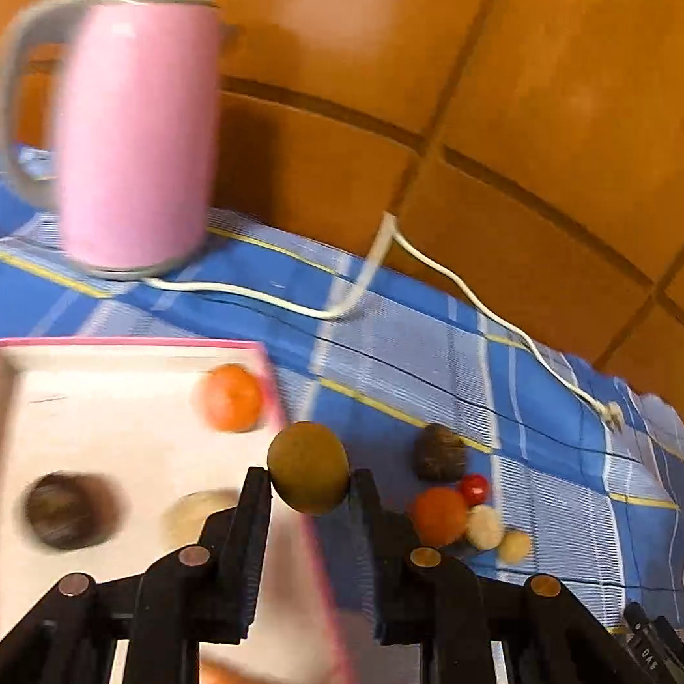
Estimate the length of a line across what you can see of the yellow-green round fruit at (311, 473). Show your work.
Real span ≈ 3.1 cm
Opposite edges: (293, 423), (325, 512)
Apparent span = √((325 - 293)² + (512 - 423)²) = 95 px
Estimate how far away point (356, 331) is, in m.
0.36
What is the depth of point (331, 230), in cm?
45.5
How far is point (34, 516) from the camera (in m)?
0.15
